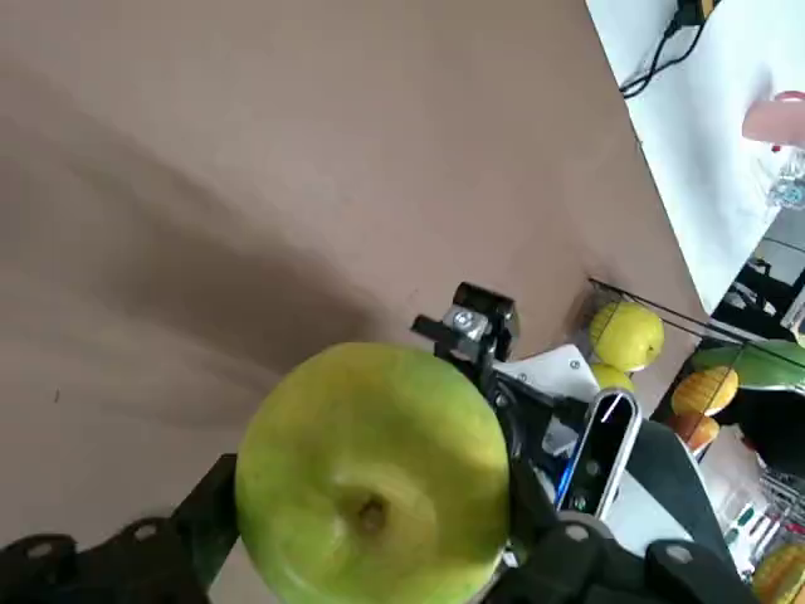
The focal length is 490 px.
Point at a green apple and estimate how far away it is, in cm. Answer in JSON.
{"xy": [372, 472], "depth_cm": 11.7}
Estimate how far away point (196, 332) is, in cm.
43.5
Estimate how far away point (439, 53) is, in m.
0.474
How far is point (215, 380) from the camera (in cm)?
46.3
